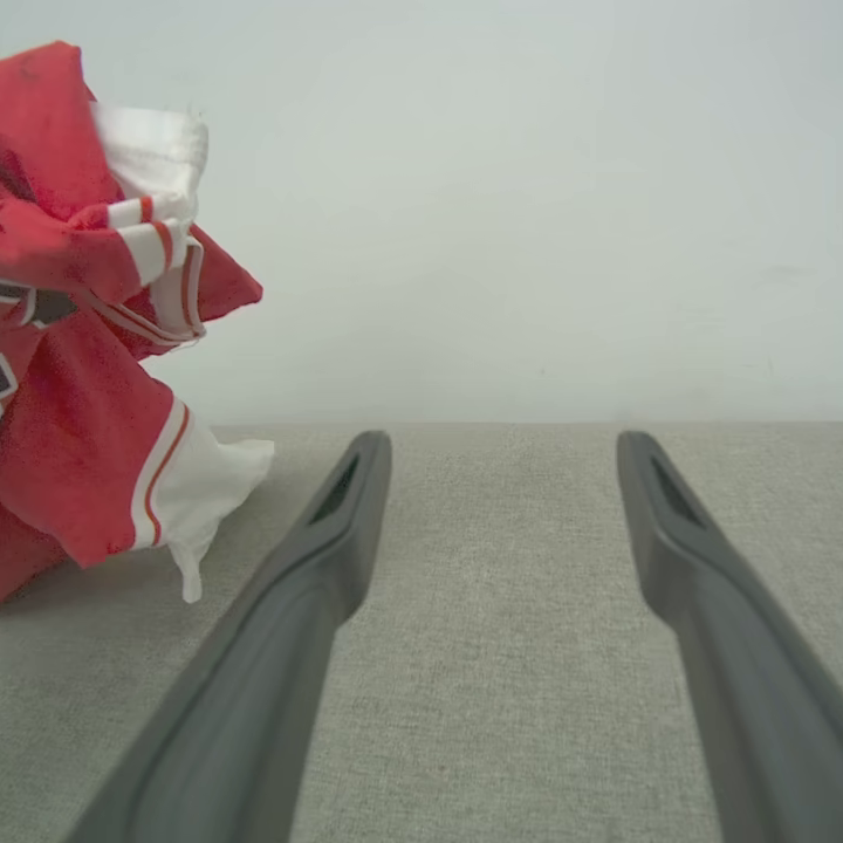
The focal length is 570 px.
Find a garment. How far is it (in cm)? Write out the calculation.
Pixel: (41, 351)
Edges: (29, 51), (118, 551)
Size in pixels = √((118 - 29)² + (551 - 51)²) = 508 px
Physical size ≈ 20.7 cm
Distance from the camera = focal length · physical size / size in pixels = 570 · 20.7 / 508 = 23.2 cm
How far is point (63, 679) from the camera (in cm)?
27.2
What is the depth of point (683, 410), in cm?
62.7
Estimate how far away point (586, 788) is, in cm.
21.3
